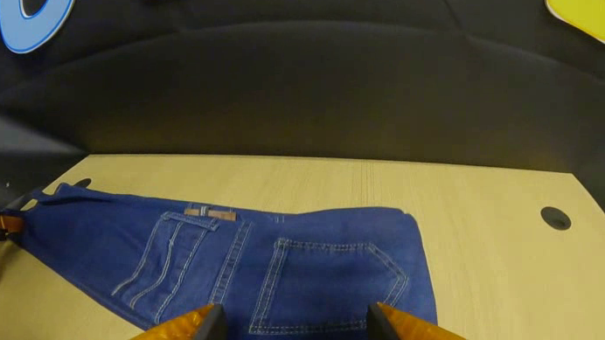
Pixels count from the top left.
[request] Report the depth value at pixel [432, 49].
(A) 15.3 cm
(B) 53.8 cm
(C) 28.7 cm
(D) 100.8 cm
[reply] (C) 28.7 cm
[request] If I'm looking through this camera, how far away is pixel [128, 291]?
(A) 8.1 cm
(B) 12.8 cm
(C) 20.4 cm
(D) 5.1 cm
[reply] (C) 20.4 cm
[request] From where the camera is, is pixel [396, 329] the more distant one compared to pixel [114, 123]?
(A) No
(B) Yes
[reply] (A) No
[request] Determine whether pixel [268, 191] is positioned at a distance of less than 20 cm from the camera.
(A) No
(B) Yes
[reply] (A) No
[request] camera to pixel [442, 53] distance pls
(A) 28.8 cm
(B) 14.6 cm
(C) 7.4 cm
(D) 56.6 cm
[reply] (A) 28.8 cm
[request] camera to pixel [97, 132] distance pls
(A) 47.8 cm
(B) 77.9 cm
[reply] (A) 47.8 cm
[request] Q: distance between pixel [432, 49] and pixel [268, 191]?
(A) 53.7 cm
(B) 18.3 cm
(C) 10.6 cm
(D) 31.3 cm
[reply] (D) 31.3 cm
